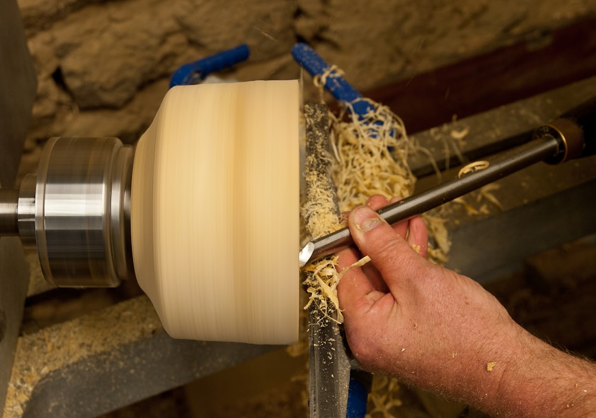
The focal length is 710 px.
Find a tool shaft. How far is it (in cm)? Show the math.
Location: (445, 191)
Endpoints: (300, 257), (559, 141)
Apparent size = sqrt((559 - 300)^2 + (257 - 141)^2) = 284 px
Physical size ≈ 19.8 cm
Distance = focal length * physical size / apparent size = 710 * 19.8 / 284 = 49.5 cm
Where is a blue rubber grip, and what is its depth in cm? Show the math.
Location: (331, 82)
Endpoints: (294, 45), (367, 112)
Apparent size = sqrt((367 - 294)^2 + (112 - 45)^2) = 99 px
Physical size ≈ 8.5 cm
Distance = focal length * physical size / apparent size = 710 * 8.5 / 99 = 61.0 cm
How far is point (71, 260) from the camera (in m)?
0.426
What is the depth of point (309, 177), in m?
0.499
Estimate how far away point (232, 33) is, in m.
0.783
